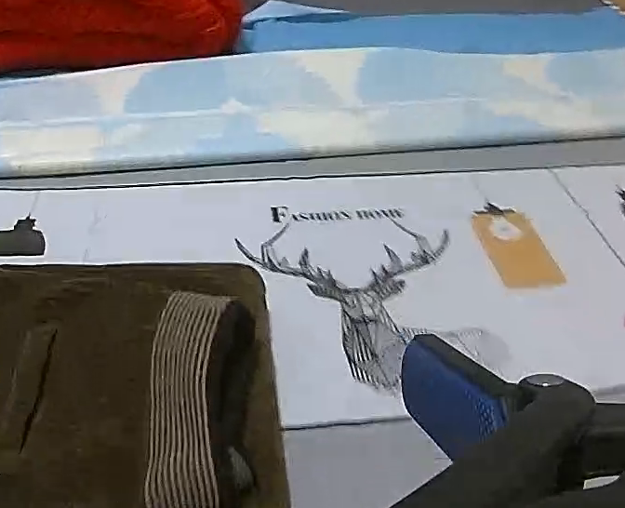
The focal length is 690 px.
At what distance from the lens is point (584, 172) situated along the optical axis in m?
0.750

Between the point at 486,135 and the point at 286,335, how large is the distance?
1.326 ft

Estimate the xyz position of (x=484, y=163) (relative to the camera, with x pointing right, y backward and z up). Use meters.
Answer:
(0.194, -0.760, 0.097)

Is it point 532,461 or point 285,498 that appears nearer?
point 532,461

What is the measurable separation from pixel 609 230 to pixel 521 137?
0.635ft

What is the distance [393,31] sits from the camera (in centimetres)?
111.5

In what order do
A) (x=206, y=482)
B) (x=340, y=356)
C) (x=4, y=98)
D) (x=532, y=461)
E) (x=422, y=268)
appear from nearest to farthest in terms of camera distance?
(x=532, y=461) < (x=206, y=482) < (x=340, y=356) < (x=422, y=268) < (x=4, y=98)

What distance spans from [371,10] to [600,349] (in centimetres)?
86.2

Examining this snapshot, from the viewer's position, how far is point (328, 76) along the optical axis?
3.031 feet

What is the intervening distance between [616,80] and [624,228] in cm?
40.4

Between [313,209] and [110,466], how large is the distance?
382mm

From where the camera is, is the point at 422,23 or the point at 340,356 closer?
the point at 340,356

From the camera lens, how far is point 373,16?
1174mm

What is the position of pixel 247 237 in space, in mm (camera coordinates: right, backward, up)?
(-59, -633, 15)

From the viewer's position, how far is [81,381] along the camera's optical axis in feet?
1.276

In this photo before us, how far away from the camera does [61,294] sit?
43.5 centimetres

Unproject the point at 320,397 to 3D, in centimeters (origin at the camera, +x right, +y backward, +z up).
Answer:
(0.7, -47.4, -9.9)

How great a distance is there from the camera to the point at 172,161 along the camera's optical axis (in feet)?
2.411

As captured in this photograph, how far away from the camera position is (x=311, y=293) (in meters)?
0.568

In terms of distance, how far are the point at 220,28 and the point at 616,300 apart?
65.1 centimetres

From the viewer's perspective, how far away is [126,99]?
85.7 cm

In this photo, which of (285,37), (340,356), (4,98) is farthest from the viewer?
(285,37)

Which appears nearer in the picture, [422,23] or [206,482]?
[206,482]
